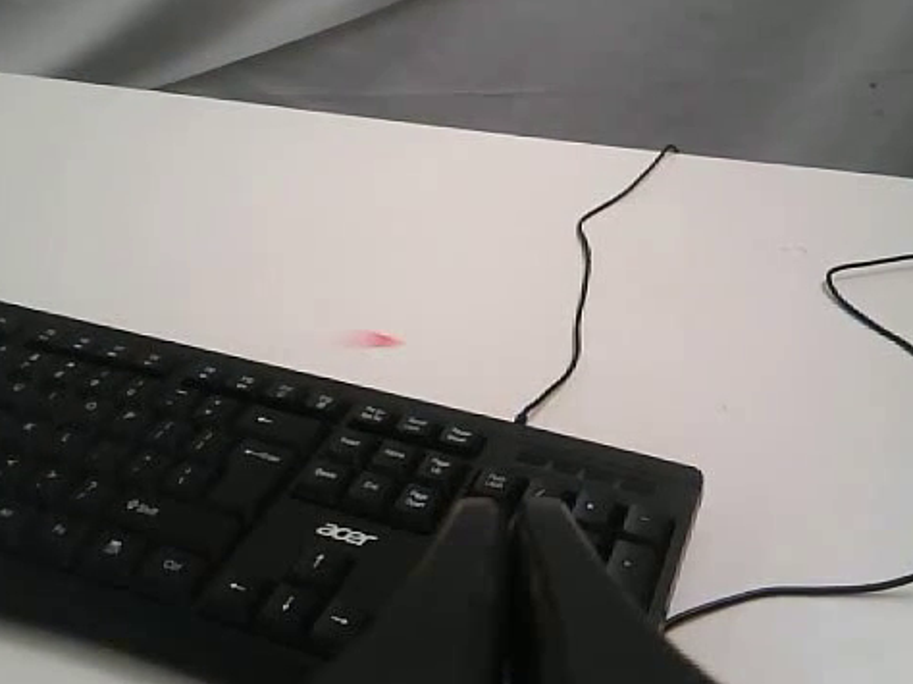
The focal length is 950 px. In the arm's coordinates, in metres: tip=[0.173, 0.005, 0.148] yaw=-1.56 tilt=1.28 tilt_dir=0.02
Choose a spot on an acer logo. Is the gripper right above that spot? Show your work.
Acer logo: pixel (339, 534)
Going straight down, the gripper lands: below the picture
Error right in the picture ≈ -0.057 m
Error up in the picture ≈ 0.154 m
Picture right, in the arm's axes = (cos(yaw), sin(yaw)) = (cos(-1.56), sin(-1.56)) = (0.011, -1.000)
Picture up, in the arm's axes = (-sin(yaw), cos(yaw)) = (1.000, 0.011)
Move = error right * picture right + error up * picture up = -0.057 * (0.011, -1.000) + 0.154 * (1.000, 0.011) = (0.153, 0.059) m
Goal = tip + move = (0.173, 0.005) + (0.153, 0.059) = (0.326, 0.064) m
Distance to move = sqrt(0.153^2 + 0.059^2) = 0.164 m
Lined up (within 0.02 m)? 0.164 >= 0.02, so no
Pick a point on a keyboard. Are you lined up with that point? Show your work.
Keyboard: pixel (135, 471)
Going straight down, the gripper lands: below the picture
Error right in the picture ≈ -0.138 m
Error up in the picture ≈ 0.185 m
Picture right, in the arm's axes = (cos(yaw), sin(yaw)) = (cos(-1.56), sin(-1.56)) = (0.011, -1.000)
Picture up, in the arm's axes = (-sin(yaw), cos(yaw)) = (1.000, 0.011)
Move = error right * picture right + error up * picture up = -0.138 * (0.011, -1.000) + 0.185 * (1.000, 0.011) = (0.183, 0.140) m
Goal = tip + move = (0.173, 0.005) + (0.183, 0.140) = (0.356, 0.145) m
Distance to move = sqrt(0.183^2 + 0.140^2) = 0.230 m
Lined up (within 0.02 m)? 0.230 >= 0.02, so no
